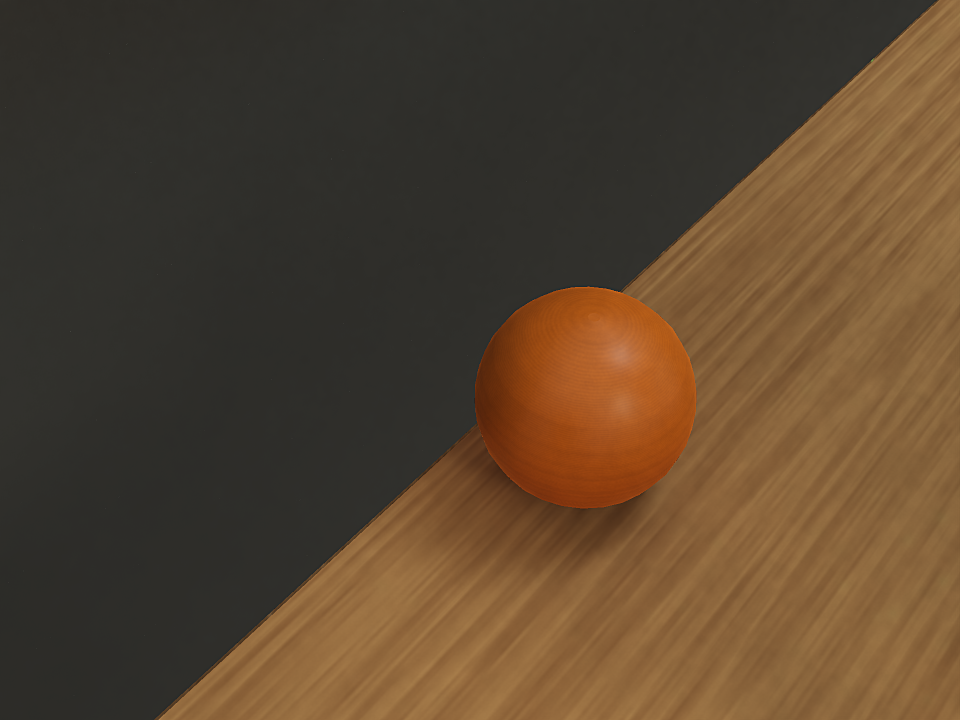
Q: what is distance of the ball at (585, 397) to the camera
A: 34.9 cm
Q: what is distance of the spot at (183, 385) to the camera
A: 59.8 cm
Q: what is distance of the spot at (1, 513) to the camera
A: 53.8 cm
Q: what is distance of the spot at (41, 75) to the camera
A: 44.9 cm
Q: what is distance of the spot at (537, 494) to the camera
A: 37.3 cm
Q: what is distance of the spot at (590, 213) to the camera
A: 87.3 cm
